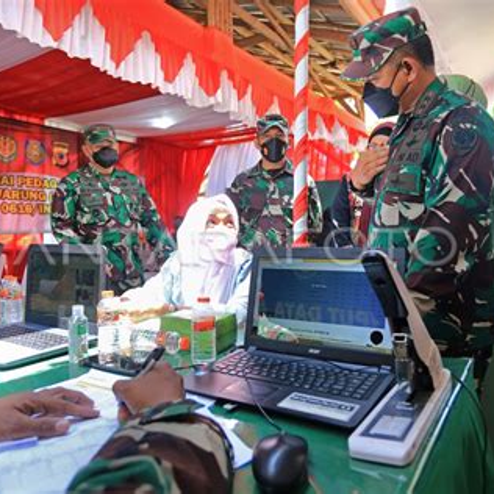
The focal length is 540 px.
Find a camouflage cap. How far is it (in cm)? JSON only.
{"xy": [382, 41], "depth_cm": 122.3}
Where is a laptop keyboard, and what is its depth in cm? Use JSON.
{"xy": [302, 374], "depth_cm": 96.3}
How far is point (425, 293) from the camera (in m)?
1.12
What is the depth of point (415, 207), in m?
1.21
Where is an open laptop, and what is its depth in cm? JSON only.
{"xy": [308, 340], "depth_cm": 104.8}
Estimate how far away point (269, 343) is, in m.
1.09
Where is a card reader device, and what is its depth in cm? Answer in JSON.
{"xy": [411, 372], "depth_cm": 87.4}
